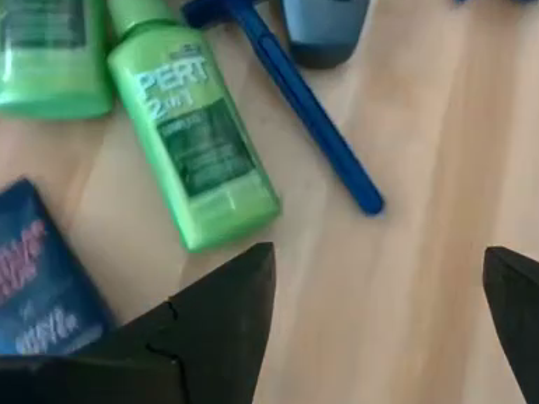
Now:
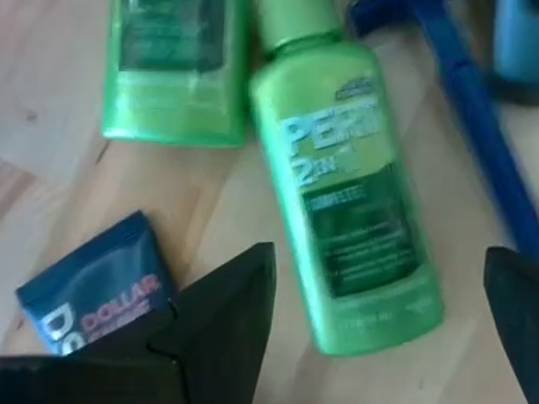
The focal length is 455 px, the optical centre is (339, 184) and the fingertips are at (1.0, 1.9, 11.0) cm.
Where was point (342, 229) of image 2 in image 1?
[189, 145]
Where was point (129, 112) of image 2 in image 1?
[13, 79]
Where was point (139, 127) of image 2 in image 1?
[22, 91]
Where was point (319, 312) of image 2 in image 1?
[181, 212]
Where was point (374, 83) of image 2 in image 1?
[202, 49]
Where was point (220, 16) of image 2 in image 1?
[80, 11]
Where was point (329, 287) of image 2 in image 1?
[185, 190]
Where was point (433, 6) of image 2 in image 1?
[241, 3]
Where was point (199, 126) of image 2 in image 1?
[73, 87]
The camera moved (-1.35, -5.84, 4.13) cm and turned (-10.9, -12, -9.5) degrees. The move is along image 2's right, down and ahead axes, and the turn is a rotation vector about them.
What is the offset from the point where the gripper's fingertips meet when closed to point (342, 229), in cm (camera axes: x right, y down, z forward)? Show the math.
In image 1: (189, 145)
Lens distortion: small
Corrected for the turn = (189, 145) rotated by (10.9, 12, 9.5) degrees = (301, 42)
Parallax in y = 42 − 229 = -187 px
Pixels from centre = 42 − 184 = -142 px
Depth = (focal length × move down − pixels from centre × move ahead) ÷ parallax = (455 × (-5.84) − (-142) × 4.13) ÷ (-187) = (-2657.2 − (-586.46)) ÷ (-187) = -2070.74 ÷ (-187) = 11.1 cm
Right of the camera = (x − centre x) × depth ÷ focal length = (342 − 339) × 11.1 ÷ 455 = 0.1 cm
Down from the camera = (y − centre y) × depth ÷ focal length = (229 − 184) × 11.1 ÷ 455 = 1.1 cm
Offset = (right, down, depth) − fingertips = (0.1, 1.1, 11.1) − (1.0, 1.9, 11.0) = (-0.9, -0.8, 0.1) cm
If I closed now, would that point be between the fingertips? yes
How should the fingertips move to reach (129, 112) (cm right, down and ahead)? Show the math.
In image 1: (13, 79)
Lens distortion: small
Corrected for the turn = (13, 79) rotated by (10.9, 12, 9.5) degrees = (150, -43)
Parallax in y = -43 − 112 = -155 px
Pixels from centre = -43 − 184 = -227 px
Depth = (focal length × move down − pixels from centre × move ahead) ÷ parallax = (455 × (-5.84) − (-227) × 4.13) ÷ (-155) = (-2657.2 − (-937.51)) ÷ (-155) = -1719.69 ÷ (-155) = 11.1 cm
Right of the camera = (x − centre x) × depth ÷ focal length = (129 − 339) × 11.1 ÷ 455 = -5.1 cm
Down from the camera = (y − centre y) × depth ÷ focal length = (112 − 184) × 11.1 ÷ 455 = -1.8 cm
Offset = (right, down, depth) − fingertips = (-5.1, -1.8, 11.1) − (1.0, 1.9, 11.0) = (-6.1, -3.7, 0.1) cm
If I closed now, would that point be between the fingertips? no
